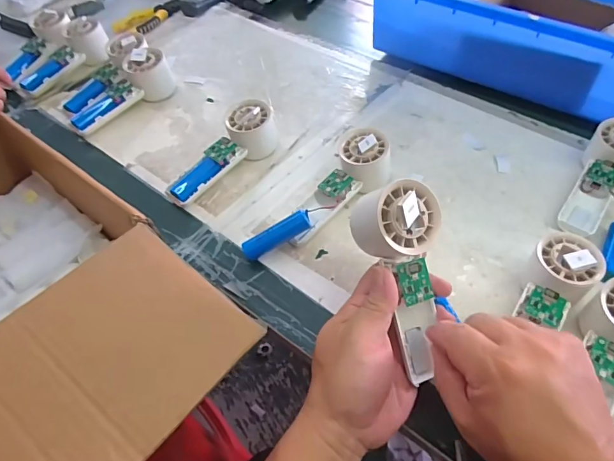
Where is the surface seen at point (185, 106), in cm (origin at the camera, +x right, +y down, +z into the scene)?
(-17.3, -17.8, 61.9)

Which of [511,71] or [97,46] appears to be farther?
[97,46]

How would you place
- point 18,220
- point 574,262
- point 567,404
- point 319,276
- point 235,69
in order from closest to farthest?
1. point 567,404
2. point 574,262
3. point 319,276
4. point 18,220
5. point 235,69

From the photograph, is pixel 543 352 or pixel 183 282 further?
pixel 183 282

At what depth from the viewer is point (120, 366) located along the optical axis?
0.317 meters

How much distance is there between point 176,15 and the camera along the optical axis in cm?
78.7

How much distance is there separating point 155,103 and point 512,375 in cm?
57.9

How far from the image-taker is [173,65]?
689mm

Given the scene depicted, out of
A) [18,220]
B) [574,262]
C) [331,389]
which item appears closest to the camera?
[331,389]

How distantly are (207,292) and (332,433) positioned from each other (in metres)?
0.149

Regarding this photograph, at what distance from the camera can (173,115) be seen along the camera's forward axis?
0.607 metres

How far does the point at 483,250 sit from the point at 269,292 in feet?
0.744

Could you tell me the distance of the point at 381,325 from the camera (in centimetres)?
30.3

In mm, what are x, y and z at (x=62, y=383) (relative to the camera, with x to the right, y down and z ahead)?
(-170, 107, 307)

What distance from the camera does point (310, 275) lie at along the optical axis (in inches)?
16.95

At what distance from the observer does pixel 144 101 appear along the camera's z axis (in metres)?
0.621

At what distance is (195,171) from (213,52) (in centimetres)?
31.0

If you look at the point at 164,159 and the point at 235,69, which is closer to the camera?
the point at 164,159

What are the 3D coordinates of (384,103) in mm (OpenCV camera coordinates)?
(110, -180, 596)

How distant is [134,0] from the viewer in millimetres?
871

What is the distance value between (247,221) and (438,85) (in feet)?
1.191

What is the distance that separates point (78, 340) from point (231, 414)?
78.3 cm

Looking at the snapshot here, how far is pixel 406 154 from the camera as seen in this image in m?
0.531
